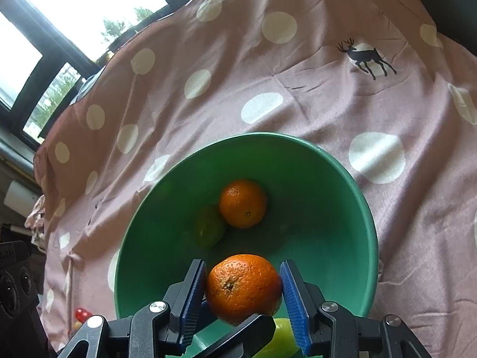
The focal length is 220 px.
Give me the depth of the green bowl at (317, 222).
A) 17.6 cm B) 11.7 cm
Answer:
A)
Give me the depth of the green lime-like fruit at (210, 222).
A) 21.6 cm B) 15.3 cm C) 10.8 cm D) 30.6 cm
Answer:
A)
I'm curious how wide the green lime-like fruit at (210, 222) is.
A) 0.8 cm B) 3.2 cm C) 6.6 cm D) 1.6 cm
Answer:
B)
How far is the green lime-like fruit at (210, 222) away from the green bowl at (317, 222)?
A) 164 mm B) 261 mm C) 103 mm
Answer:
C)
